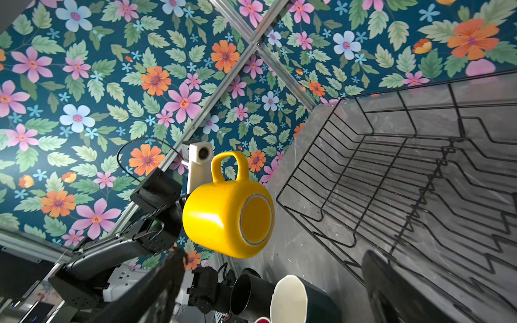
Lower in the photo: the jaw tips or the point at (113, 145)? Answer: the jaw tips
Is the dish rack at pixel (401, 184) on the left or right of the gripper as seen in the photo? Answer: right
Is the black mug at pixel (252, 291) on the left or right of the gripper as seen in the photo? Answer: left
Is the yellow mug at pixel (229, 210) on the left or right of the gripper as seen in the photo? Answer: left
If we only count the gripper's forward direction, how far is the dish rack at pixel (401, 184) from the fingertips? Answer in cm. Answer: 24.9 cm
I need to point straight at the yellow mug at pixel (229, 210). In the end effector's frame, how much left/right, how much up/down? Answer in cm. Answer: 4.0 cm left; 4.0 cm down
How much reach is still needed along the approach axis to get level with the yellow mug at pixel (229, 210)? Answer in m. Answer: 0.078 m
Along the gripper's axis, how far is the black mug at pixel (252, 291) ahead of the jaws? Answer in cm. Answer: 16.2 cm
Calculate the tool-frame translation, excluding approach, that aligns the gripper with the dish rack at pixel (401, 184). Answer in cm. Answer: 27.6 cm right; 13.3 cm down
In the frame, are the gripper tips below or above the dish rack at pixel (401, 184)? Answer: below
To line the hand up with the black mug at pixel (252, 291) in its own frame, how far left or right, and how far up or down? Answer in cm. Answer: 3.7 cm left; 32.8 cm down
